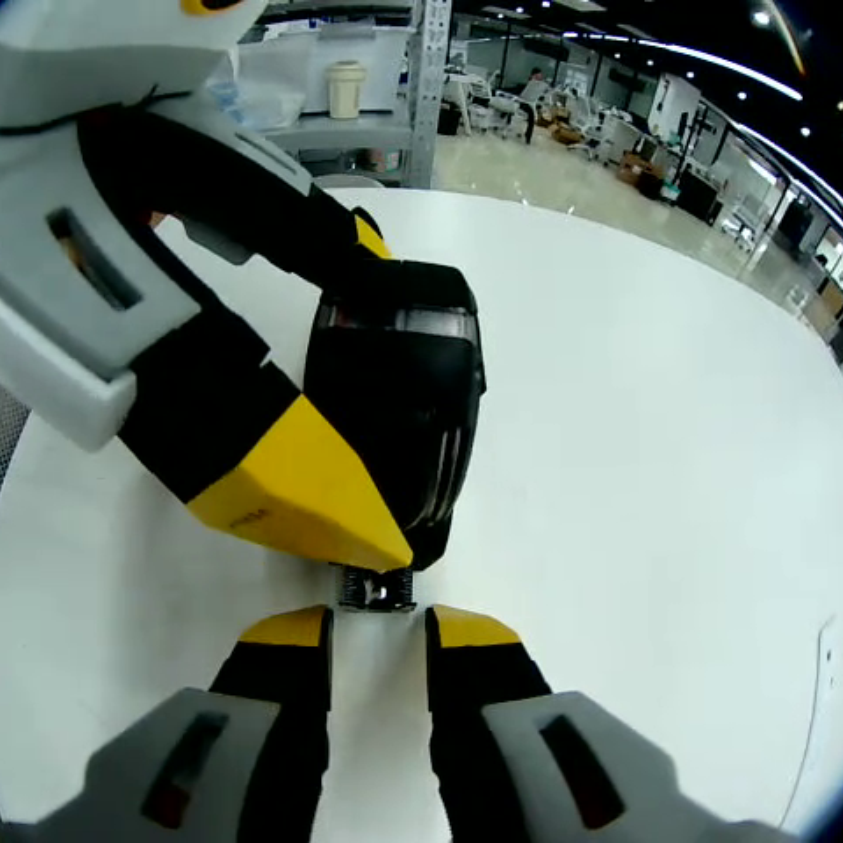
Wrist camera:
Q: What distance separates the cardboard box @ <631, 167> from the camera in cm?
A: around 267.3 cm
